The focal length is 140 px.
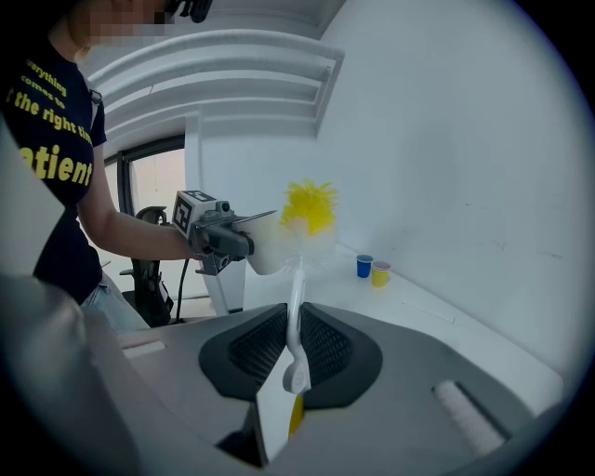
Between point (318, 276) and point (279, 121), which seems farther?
point (279, 121)

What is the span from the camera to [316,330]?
0.08m

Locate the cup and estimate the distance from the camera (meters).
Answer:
[270,250], 0.201 meters

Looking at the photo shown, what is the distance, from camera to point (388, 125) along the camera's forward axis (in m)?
0.44

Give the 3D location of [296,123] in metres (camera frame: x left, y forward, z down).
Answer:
(0.007, 0.993, -0.940)

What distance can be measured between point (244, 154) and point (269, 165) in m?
0.21

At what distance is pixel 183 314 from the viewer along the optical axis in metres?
1.04

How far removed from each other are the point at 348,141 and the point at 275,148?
573 millimetres

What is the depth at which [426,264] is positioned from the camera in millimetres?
394

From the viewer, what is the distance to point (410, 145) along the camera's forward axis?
38.2 centimetres

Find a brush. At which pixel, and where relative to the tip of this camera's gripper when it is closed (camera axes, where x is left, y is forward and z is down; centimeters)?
(296, 316), offset (-0.6, -0.4, 1.3)

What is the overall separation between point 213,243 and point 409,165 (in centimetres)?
64.8

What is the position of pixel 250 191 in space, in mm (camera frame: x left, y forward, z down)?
(358, 1025, -331)

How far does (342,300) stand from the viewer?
0.41 m

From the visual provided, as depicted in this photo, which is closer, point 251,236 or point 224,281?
point 251,236

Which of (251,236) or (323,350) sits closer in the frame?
(323,350)

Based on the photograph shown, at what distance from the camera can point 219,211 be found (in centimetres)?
24.1

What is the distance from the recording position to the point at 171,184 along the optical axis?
3.386ft

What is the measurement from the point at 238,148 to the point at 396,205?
3.586 feet

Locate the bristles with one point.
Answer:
[310, 207]
